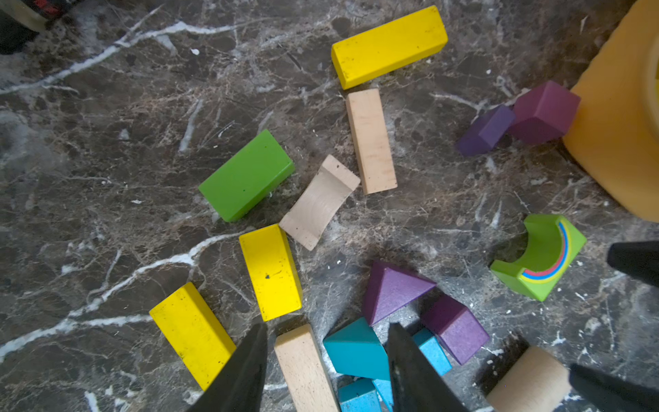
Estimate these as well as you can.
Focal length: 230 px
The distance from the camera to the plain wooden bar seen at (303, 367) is 0.173 meters.
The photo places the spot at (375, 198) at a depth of 0.194 meters.
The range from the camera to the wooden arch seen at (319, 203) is 0.180 meters.
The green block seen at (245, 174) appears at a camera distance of 0.158 meters.
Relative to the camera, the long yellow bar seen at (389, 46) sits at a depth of 0.181 meters.
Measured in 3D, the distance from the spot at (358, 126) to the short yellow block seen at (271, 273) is 0.121 meters.
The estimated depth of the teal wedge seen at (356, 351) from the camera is 0.164 meters.
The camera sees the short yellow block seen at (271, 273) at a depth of 0.159 meters.
